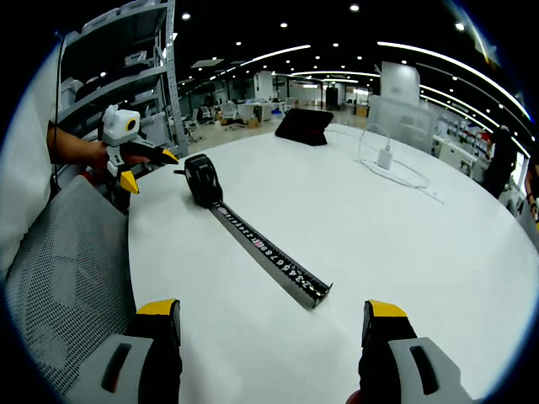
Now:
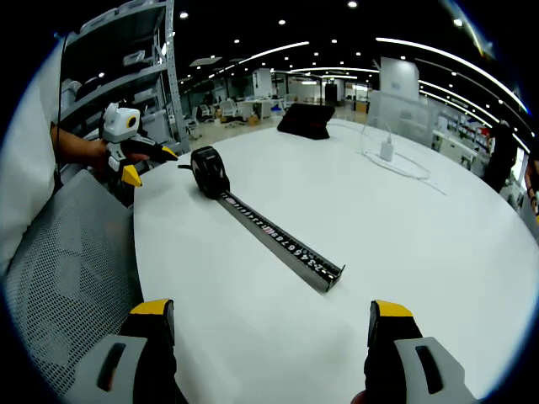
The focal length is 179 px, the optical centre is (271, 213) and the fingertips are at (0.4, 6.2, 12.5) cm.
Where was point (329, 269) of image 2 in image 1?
[317, 286]
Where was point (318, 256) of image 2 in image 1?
[306, 272]
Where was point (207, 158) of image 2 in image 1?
[200, 167]
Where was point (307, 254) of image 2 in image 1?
[296, 270]
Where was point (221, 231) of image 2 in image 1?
[212, 240]
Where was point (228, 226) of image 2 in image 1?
[220, 237]
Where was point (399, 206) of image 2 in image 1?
[395, 217]
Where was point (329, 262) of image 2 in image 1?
[317, 278]
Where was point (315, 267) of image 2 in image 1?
[302, 283]
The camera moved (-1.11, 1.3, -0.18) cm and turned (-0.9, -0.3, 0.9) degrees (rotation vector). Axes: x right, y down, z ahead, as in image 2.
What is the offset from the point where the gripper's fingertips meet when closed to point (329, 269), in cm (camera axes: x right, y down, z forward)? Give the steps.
Same point in image 1: (317, 286)
Lens distortion: too large to triangulate
Estimated depth ≈ 16.6 cm
Right of the camera ≈ 5.8 cm
Down from the camera ≈ 5.6 cm
From the fingertips = (right, down, depth) − fingertips = (5.8, 5.6, 16.6) − (0.4, 6.2, 12.5) = (5.4, -0.6, 4.1) cm
Would closing now pinch that exact spot? no
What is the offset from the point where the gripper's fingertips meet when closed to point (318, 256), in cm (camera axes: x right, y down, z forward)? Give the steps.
Same point in image 1: (306, 272)
Lens distortion: too large to triangulate
Estimated depth ≈ 18.2 cm
Right of the camera ≈ 5.0 cm
Down from the camera ≈ 4.6 cm
From the fingertips = (right, down, depth) − fingertips = (5.0, 4.6, 18.2) − (0.4, 6.2, 12.5) = (4.6, -1.6, 5.7) cm
Would closing now pinch that exact spot? no
